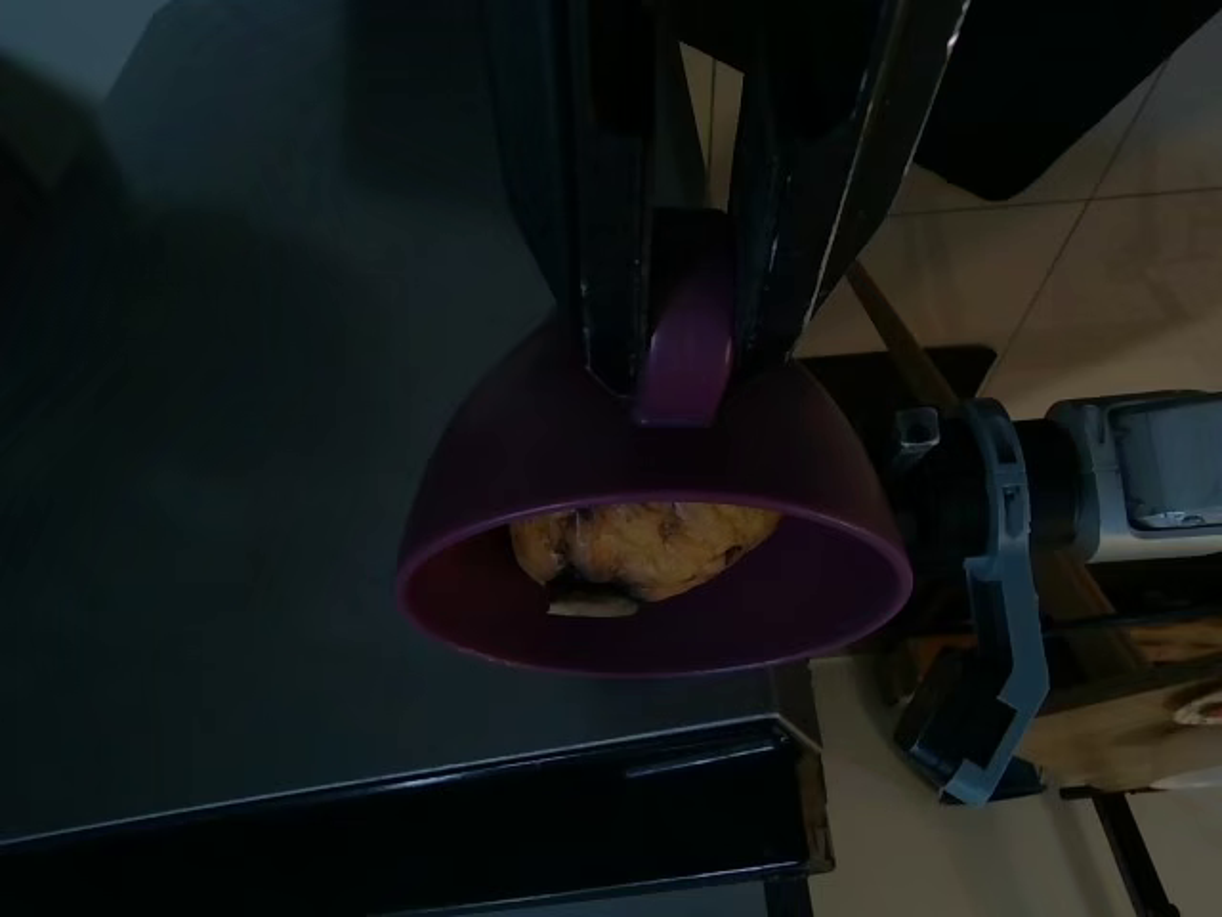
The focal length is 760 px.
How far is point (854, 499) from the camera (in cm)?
9.8
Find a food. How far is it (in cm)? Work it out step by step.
Location: (608, 558)
Endpoints: (522, 566), (745, 553)
Size in the image = sqrt((745 - 522)**2 + (566 - 553)**2) = 223 px
Physical size ~ 4.7 cm
Depth = focal length * physical size / size in the image = 760 * 4.7 / 223 = 16.0 cm
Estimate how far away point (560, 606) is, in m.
0.156
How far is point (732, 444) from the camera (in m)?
0.092
